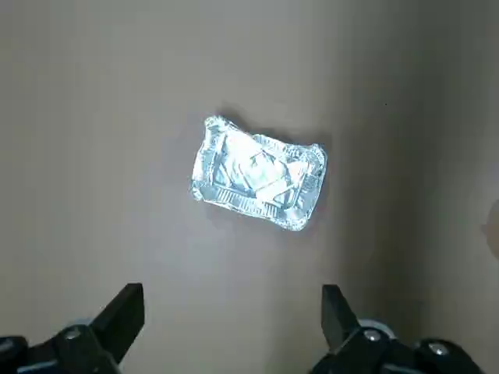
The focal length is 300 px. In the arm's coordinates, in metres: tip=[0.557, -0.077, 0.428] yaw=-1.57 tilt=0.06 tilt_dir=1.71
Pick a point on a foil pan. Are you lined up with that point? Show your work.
Foil pan: pixel (259, 173)
Where the gripper would land: (262, 188)
Gap right in the image ~ -0.006 m
Gap up in the image ~ 0.029 m
Image right, in the arm's axes = (cos(yaw), sin(yaw)) = (cos(-1.57), sin(-1.57)) = (0.001, -1.000)
Image up, in the arm's axes = (-sin(yaw), cos(yaw)) = (1.000, 0.001)
Move = gap right * image right + gap up * image up = -0.006 * (0.001, -1.000) + 0.029 * (1.000, 0.001) = (0.029, 0.006) m
New position = tip + move = (0.557, -0.077) + (0.029, 0.006) = (0.586, -0.071) m
Distance to move = sqrt(0.029**2 + 0.006**2) = 0.030 m
Lined up (within 0.02 m)? 0.030 >= 0.02, so no
